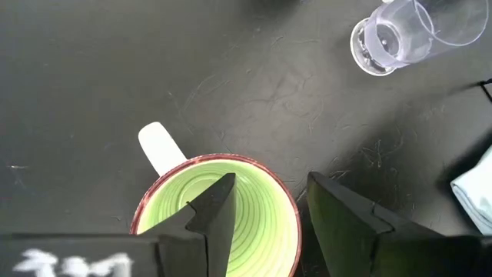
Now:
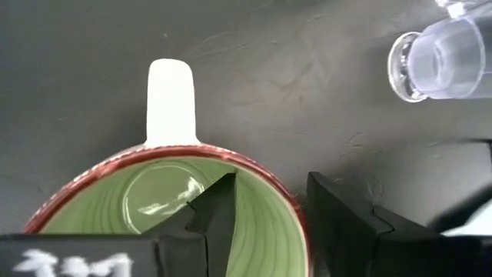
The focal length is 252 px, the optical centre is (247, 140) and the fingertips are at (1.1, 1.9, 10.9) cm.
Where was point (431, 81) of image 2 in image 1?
[387, 57]
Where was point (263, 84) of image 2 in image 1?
[249, 104]
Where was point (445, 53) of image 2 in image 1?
[397, 27]
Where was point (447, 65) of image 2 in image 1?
[403, 36]
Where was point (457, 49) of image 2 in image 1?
[406, 20]
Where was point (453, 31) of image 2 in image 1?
[396, 8]
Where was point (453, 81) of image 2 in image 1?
[413, 47]
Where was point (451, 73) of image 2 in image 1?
[409, 41]
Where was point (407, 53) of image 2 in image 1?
[363, 38]
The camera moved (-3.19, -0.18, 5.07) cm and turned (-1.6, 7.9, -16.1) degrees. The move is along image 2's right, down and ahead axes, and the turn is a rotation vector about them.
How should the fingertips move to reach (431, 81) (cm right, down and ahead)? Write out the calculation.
Match in image 1: (387, 57)
Lens distortion: small
Corrected for the turn = (387, 57) rotated by (1.6, -7.9, 16.1) degrees = (363, 90)
Shift in x = 363 − 431 = -68 px
Pixels from centre = 363 − 247 = 116 px
Depth = (focal length × move right − pixels from centre × move ahead) / shift = (252 × (-3.19) − 116 × 5.07) / (-68) = (-803.88 − 588.12) / (-68) = -1392 / (-68) = 20.5 cm
Right of the camera ≈ 15.2 cm
Down from the camera ≈ -4.8 cm
Offset = (right, down, depth) − fingertips = (15.2, -4.8, 20.5) − (1.1, 1.9, 10.9) = (14.1, -6.7, 9.6) cm
Between the fingers? no
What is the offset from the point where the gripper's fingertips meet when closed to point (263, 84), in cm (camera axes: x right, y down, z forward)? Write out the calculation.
Match in image 1: (249, 104)
Lens distortion: small
Corrected for the turn = (249, 104) rotated by (1.6, -7.9, 16.1) degrees = (226, 94)
Shift in x = 226 − 263 = -37 px
Pixels from centre = 226 − 247 = -21 px
Depth = (focal length × move right − pixels from centre × move ahead) / shift = (252 × (-3.19) − (-21) × 5.07) / (-37) = (-803.88 − (-106.47)) / (-37) = -697.41 / (-37) = 18.8 cm
Right of the camera = (x − centre x) × depth / focal length = (263 − 247) × 18.8 / 252 = 1.2 cm
Down from the camera = (y − centre y) × depth / focal length = (84 − 140) × 18.8 / 252 = -4.2 cm
Offset = (right, down, depth) − fingertips = (1.2, -4.2, 18.8) − (1.1, 1.9, 10.9) = (0.1, -6.1, 7.9) cm
Between the fingers? no
